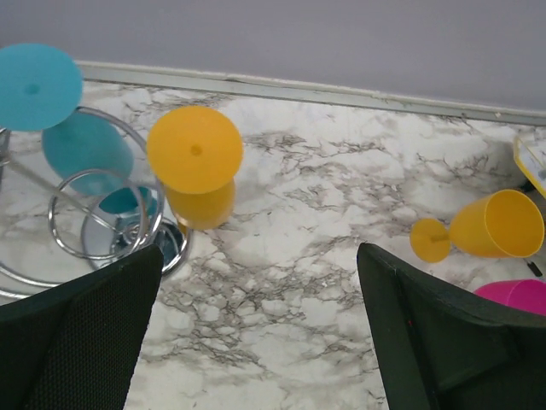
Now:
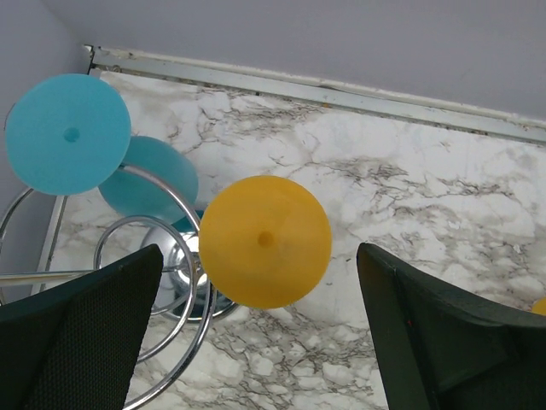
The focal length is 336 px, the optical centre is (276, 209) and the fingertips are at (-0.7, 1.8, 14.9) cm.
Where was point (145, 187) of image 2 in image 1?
[93, 147]
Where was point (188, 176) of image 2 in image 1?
[123, 158]
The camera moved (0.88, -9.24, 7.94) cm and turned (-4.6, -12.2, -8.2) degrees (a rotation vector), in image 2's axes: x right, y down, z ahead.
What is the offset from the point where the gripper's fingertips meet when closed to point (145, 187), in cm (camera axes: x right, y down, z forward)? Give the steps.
Same point in image 1: (93, 147)
Lens distortion: small
With the camera's turn undone = (93, 147) rotated by (4.6, 12.2, 8.2) degrees = (186, 106)
Disparity in y = 106 - 187 = -81 px
Pixels from centre = 106 - 209 = -103 px
Depth = (focal length · move down - pixels from centre · move ahead) / disparity = (336 · (-9.24) - (-103) · 7.94) / (-81) = (-3104.64 - (-817.82)) / (-81) = -2286.82 / (-81) = 28.2 cm
Right of the camera = (x - centre x) · depth / focal length = (145 - 276) · 28.2 / 336 = -11.0 cm
Down from the camera = (y - centre y) · depth / focal length = (187 - 209) · 28.2 / 336 = -1.8 cm
From the fingertips = (right, down, depth) - fingertips = (-11.0, -1.8, 28.2) - (-0.7, 1.8, 14.9) = (-10.3, -3.6, 13.3) cm
Between the fingers? no
